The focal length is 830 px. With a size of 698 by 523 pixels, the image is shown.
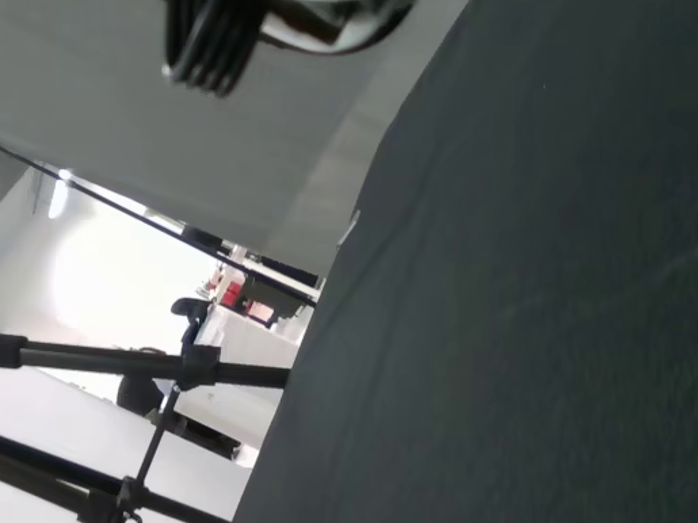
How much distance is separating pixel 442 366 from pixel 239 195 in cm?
178.3

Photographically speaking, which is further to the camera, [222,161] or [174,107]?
[222,161]

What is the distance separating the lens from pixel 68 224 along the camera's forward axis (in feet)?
21.682

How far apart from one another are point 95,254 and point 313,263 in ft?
15.361

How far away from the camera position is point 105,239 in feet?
21.692

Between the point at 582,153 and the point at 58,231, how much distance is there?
6.738 meters

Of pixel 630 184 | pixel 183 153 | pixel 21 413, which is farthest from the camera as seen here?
pixel 21 413

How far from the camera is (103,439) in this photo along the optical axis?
2.598 meters

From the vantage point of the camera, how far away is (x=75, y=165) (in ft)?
6.624

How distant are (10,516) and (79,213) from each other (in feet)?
15.786

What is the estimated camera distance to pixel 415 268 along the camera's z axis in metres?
0.454

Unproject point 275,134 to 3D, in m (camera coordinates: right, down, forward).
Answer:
(-0.168, -0.292, 1.889)

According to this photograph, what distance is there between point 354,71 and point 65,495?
1.167 meters

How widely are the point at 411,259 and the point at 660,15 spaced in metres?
0.216

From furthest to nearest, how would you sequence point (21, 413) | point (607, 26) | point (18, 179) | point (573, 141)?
point (18, 179) > point (21, 413) > point (607, 26) > point (573, 141)

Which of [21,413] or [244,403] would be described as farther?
[244,403]

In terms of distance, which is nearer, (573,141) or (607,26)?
(573,141)

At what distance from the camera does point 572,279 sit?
0.253 metres

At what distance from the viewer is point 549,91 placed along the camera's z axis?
0.375 metres

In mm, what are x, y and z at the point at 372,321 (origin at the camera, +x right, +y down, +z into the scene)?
(14, 36, 494)

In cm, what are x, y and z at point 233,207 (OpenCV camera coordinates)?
(-29.7, -13.8, 212.0)

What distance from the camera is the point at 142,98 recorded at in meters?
1.777

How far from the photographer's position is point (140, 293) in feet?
21.409
